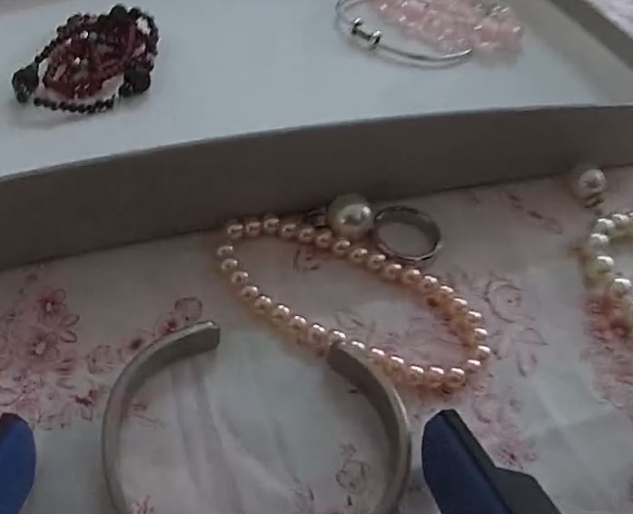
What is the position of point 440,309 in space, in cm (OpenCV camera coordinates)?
(3.4, 1.4, 15.1)

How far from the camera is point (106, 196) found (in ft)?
0.432

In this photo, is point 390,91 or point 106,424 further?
point 390,91

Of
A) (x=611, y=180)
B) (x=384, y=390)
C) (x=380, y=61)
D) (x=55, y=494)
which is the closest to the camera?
(x=55, y=494)

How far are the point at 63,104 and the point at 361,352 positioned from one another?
5.36 inches

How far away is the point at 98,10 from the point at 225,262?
0.569 feet

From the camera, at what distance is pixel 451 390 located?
13.4 cm

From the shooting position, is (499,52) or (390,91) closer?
(390,91)

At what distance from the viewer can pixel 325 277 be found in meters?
0.153

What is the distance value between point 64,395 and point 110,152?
88 millimetres

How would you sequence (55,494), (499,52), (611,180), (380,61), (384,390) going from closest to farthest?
(55,494) → (384,390) → (611,180) → (380,61) → (499,52)

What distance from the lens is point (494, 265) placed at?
0.164m

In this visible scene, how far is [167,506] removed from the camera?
108mm

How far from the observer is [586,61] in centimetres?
25.4

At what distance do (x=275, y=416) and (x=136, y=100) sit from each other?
0.131 m

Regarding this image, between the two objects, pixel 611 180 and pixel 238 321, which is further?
pixel 611 180

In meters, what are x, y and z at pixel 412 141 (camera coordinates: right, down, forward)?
(0.028, -0.032, 0.154)

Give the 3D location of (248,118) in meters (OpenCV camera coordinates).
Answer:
(-0.023, -0.049, 0.193)

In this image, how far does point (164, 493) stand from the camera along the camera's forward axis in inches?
4.30

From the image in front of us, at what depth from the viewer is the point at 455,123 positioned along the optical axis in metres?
0.153

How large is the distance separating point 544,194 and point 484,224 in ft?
0.112

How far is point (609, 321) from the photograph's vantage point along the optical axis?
0.156m
